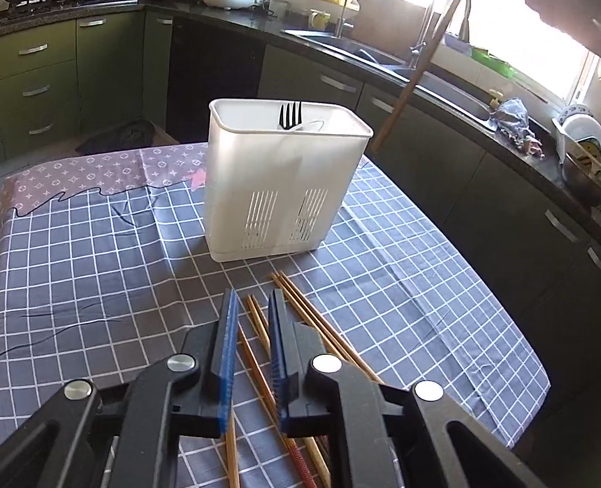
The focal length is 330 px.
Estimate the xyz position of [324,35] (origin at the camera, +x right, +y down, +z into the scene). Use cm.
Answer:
(12.7, -86.0, 118.0)

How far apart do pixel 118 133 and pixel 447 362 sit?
1.938m

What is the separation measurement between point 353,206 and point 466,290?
8.10 inches

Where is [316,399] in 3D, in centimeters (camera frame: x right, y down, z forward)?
(0.5, 3.6, 7.2)

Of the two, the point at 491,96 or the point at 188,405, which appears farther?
the point at 491,96

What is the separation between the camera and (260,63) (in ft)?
3.478

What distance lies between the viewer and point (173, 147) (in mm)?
465

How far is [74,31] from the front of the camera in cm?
103.9

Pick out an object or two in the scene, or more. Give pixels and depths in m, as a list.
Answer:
- white utensil holder [287,180]: 0.286 m
- black fork [290,115]: 0.304 m
- dark counter [279,31]: 1.017 m
- checked tablecloth [104,266]: 0.295 m

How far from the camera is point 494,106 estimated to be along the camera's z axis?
101.3 centimetres

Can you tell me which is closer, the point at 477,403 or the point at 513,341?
the point at 477,403

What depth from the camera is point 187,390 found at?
0.070 m

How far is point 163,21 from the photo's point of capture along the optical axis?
122.8 centimetres

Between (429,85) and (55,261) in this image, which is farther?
(429,85)

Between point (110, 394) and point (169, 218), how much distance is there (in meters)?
0.327

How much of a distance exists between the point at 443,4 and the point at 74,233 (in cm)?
151.6

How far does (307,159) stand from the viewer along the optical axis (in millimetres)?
277

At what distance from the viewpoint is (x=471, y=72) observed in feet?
3.634
